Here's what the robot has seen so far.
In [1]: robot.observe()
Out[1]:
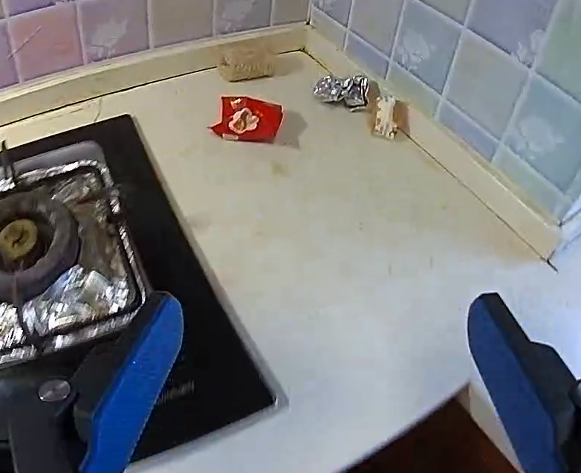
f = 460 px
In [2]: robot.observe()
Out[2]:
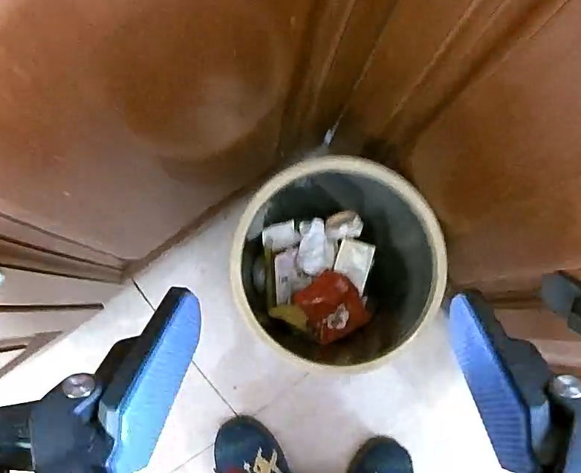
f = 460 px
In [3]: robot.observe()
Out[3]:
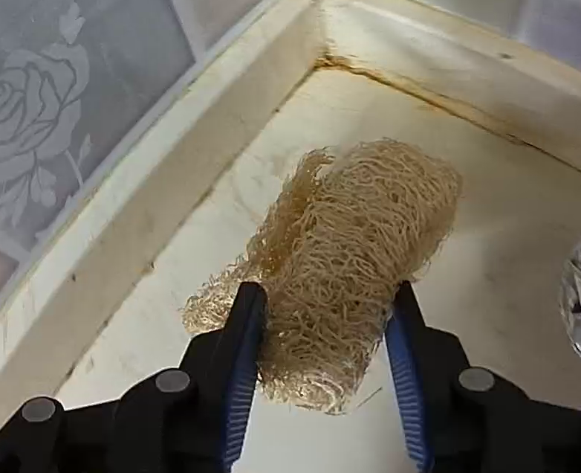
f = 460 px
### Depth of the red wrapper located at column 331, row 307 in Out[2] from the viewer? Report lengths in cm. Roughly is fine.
Roughly 58cm.

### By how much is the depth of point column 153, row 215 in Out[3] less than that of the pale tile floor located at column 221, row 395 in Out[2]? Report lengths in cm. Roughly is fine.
54cm.

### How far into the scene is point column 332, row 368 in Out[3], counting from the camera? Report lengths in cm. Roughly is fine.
Roughly 11cm.

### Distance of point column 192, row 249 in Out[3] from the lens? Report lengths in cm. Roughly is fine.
Roughly 17cm.

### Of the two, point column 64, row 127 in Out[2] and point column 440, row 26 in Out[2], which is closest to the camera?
Point column 64, row 127 in Out[2].

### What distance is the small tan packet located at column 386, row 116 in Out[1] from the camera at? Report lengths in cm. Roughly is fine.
Roughly 55cm.

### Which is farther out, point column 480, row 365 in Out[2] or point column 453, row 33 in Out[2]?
Point column 453, row 33 in Out[2].

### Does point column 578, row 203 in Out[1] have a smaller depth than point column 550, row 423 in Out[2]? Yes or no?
No.

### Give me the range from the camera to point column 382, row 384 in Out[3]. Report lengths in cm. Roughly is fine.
Roughly 14cm.

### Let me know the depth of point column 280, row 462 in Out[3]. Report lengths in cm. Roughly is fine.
Roughly 14cm.

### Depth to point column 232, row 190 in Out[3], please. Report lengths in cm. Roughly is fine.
Roughly 17cm.

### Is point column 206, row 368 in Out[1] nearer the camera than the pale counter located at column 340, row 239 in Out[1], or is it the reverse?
Point column 206, row 368 in Out[1].

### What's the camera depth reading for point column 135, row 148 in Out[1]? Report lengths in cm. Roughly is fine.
Roughly 51cm.

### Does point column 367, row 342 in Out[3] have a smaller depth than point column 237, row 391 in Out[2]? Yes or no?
Yes.

